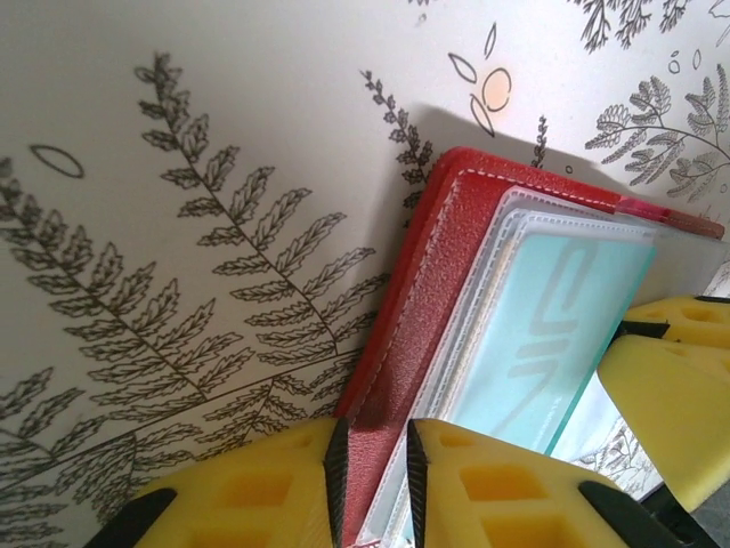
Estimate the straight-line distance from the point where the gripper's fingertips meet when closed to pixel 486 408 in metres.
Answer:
0.032

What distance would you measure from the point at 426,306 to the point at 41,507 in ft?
0.225

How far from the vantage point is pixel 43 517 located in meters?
0.066

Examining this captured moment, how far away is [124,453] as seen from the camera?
0.227 ft

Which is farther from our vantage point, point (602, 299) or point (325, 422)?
point (602, 299)

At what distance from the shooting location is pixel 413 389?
0.094m

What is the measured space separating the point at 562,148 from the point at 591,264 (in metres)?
0.028

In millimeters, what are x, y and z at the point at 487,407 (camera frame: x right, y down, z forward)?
(30, 33, 111)

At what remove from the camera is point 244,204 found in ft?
0.205

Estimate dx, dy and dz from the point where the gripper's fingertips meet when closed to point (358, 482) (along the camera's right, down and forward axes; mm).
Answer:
(-4, 13, 7)

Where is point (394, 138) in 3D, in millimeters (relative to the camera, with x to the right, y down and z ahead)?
(4, -22, 72)

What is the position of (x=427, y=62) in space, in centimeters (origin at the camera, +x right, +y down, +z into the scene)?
(0.9, -3.3, 6.9)

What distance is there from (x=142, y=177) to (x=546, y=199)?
0.071m

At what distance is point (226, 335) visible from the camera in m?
0.070

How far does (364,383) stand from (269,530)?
0.118ft

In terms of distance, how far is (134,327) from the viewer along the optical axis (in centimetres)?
6.1

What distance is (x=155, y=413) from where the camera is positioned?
69 millimetres

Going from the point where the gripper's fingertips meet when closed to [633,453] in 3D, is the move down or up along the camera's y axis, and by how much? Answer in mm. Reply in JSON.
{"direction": "down", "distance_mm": 74}

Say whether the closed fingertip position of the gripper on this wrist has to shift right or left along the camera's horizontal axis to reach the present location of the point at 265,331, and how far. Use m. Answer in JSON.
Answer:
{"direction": "left", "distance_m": 0.019}

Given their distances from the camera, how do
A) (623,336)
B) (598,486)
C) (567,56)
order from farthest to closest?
(623,336)
(567,56)
(598,486)

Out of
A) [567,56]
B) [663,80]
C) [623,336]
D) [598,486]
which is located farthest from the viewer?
[623,336]

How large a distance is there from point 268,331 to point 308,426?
0.022m

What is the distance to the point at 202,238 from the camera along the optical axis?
0.201 ft

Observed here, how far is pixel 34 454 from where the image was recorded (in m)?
0.061

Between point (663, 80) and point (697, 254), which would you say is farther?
point (697, 254)

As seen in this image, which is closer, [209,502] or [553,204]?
[209,502]
